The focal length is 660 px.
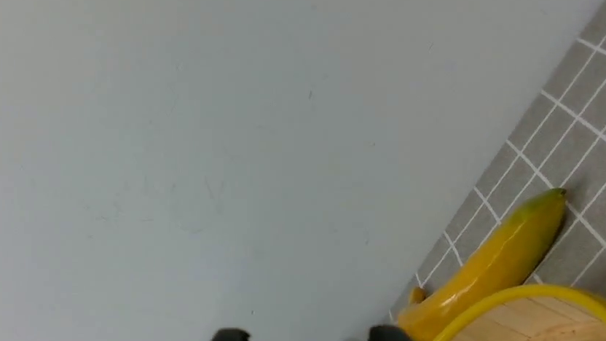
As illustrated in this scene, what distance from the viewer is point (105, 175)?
1.905 feet

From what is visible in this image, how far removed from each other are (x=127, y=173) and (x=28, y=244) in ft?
0.382

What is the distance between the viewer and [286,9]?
1.781ft

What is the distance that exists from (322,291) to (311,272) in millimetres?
24

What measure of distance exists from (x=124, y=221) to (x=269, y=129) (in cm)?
15.8

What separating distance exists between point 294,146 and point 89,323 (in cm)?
26.7

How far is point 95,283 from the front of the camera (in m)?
0.617

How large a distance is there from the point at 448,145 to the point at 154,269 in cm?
29.4

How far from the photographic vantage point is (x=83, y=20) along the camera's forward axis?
535mm

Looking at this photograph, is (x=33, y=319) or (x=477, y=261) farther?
(x=33, y=319)

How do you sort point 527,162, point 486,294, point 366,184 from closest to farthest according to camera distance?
point 486,294, point 527,162, point 366,184

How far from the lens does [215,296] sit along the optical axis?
63.0 centimetres

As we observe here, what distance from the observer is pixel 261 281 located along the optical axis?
2.060 feet

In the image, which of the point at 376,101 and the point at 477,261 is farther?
the point at 376,101

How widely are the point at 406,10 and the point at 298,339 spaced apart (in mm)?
328

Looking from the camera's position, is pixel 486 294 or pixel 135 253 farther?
pixel 135 253

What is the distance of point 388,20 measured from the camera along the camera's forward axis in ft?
1.809

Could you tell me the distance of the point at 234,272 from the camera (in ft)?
2.044

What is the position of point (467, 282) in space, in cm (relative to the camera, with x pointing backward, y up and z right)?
(-46.3, -7.8, 11.5)

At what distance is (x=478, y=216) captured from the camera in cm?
56.6

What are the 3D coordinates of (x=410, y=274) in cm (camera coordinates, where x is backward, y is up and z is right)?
(-63.6, -10.0, 10.4)

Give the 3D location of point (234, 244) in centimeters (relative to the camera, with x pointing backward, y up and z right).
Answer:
(-61.3, -6.9, -6.4)

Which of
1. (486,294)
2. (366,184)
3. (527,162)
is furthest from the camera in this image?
(366,184)
